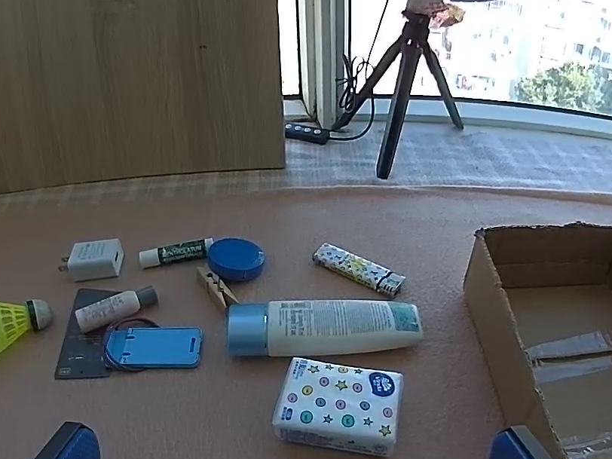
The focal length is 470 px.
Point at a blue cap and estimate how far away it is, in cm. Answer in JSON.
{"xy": [246, 319], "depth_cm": 33.9}
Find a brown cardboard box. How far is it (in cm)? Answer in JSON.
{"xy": [598, 353], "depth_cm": 32.5}
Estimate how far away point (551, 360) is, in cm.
32.5
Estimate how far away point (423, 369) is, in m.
0.334
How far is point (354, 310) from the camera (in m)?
0.344
